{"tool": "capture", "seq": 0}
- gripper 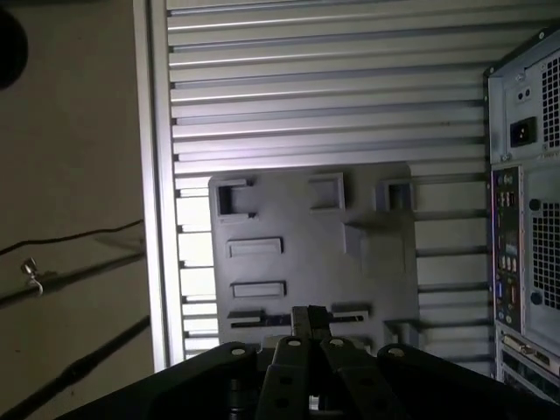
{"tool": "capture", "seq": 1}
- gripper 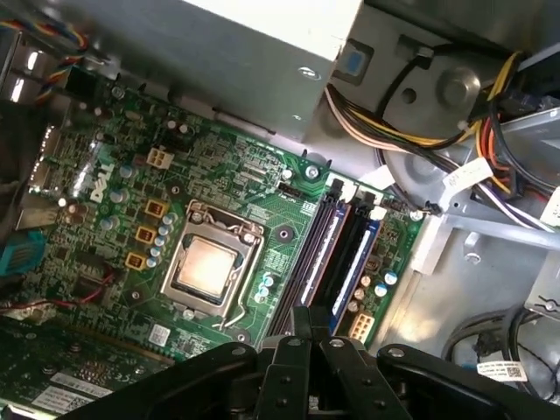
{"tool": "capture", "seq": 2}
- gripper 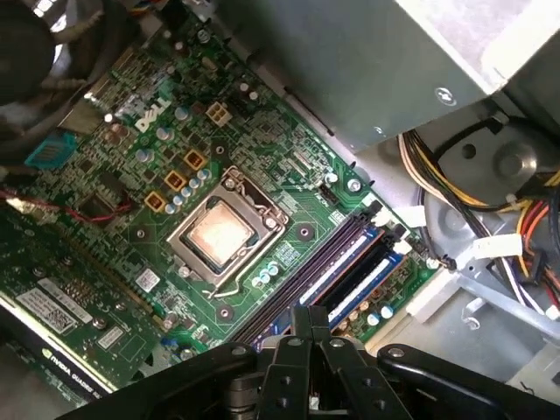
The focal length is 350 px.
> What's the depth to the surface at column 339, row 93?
15.6 centimeters
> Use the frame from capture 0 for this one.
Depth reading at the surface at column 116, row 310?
120.5 centimeters
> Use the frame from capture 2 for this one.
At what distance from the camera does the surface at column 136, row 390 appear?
8.5 centimeters
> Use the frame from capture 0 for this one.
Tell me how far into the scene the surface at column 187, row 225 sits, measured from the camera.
38.5 centimeters
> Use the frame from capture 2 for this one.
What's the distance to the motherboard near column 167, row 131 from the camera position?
21.1 centimeters
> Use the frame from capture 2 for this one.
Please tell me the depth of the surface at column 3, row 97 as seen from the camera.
13.5 centimeters
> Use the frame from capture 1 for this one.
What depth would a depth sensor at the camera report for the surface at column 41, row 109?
16.3 centimeters
